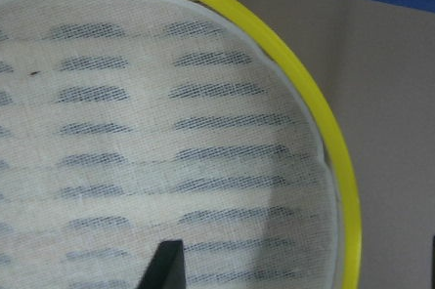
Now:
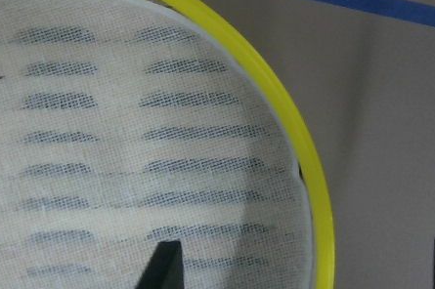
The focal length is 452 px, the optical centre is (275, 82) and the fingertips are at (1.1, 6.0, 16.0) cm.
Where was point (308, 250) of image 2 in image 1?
[333, 230]
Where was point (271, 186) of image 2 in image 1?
[296, 171]
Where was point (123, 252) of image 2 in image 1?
[157, 236]
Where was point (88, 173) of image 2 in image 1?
[122, 162]
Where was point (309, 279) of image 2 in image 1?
[335, 258]
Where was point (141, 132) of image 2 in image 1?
[171, 122]
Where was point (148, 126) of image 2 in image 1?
[178, 116]
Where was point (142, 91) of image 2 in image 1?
[172, 83]
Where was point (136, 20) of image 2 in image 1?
[164, 16]
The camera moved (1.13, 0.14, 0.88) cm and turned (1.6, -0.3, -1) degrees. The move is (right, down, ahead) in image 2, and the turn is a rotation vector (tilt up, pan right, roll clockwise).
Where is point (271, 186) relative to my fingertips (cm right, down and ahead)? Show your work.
In image 1: (296, 171)
Lens distortion: small
With the camera's turn undone = (296, 171) rotated by (-1.6, 0.3, 1) degrees = (297, 185)
Parallax in x = 297 - 271 = 26 px
Pixels from centre = 297 - 275 = 22 px
Depth = (focal length * move right - pixels from centre * move ahead) / parallax = (452 * 1.13 - 22 * 0.88) / 26 = (510.76 - 19.36) / 26 = 491.4 / 26 = 18.9 cm
Right of the camera = (x - centre x) * depth / focal length = (271 - 275) * 18.9 / 452 = -0.2 cm
Down from the camera = (y - centre y) * depth / focal length = (186 - 82) * 18.9 / 452 = 4.3 cm
Offset = (right, down, depth) - fingertips = (-0.2, 4.3, 18.9) - (1.1, 6.0, 16.0) = (-1.3, -1.7, 2.9) cm
Between the fingers? no
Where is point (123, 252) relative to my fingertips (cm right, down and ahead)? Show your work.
In image 1: (157, 236)
Lens distortion: small
With the camera's turn undone = (157, 236) rotated by (-1.6, 0.3, 1) degrees = (156, 248)
Parallax in x = 156 - 123 = 33 px
Pixels from centre = 156 - 275 = -119 px
Depth = (focal length * move right - pixels from centre * move ahead) / parallax = (452 * 1.13 - (-119) * 0.88) / 33 = (510.76 - (-104.72)) / 33 = 615.48 / 33 = 18.7 cm
Right of the camera = (x - centre x) * depth / focal length = (123 - 275) * 18.7 / 452 = -6.3 cm
Down from the camera = (y - centre y) * depth / focal length = (252 - 82) * 18.7 / 452 = 7.0 cm
Offset = (right, down, depth) - fingertips = (-6.3, 7.0, 18.7) - (1.1, 6.0, 16.0) = (-7.4, 1.0, 2.7) cm
Between the fingers? no
